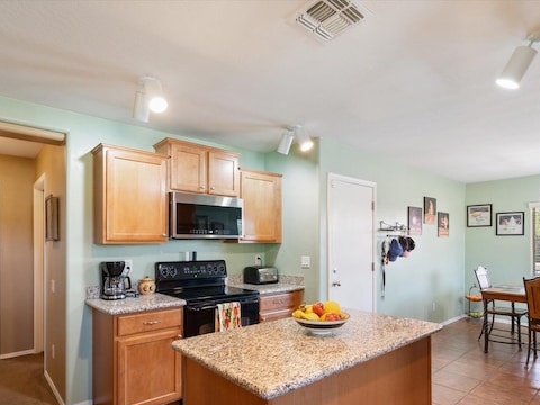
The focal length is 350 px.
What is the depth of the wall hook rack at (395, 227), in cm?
451.2
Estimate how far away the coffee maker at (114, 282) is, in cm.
289.1
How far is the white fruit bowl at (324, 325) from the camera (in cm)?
166.6
